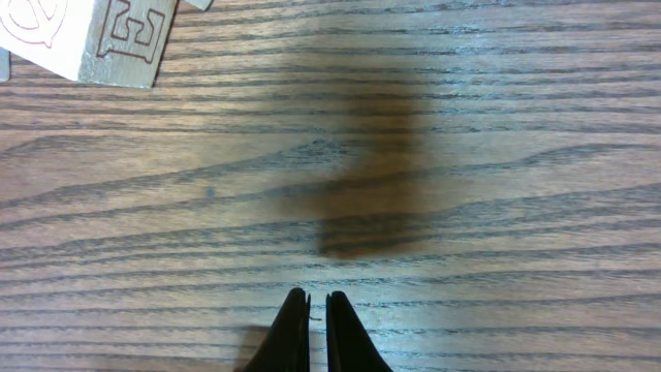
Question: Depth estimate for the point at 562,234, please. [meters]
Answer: 0.099 m.

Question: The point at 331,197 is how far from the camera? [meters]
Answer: 0.108 m.

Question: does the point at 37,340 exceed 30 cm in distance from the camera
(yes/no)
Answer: No.

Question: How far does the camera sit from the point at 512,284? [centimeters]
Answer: 10.5 cm.

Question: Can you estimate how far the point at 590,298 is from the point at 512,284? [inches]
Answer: 0.9 in.

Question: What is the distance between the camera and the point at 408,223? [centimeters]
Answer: 10.6 cm.

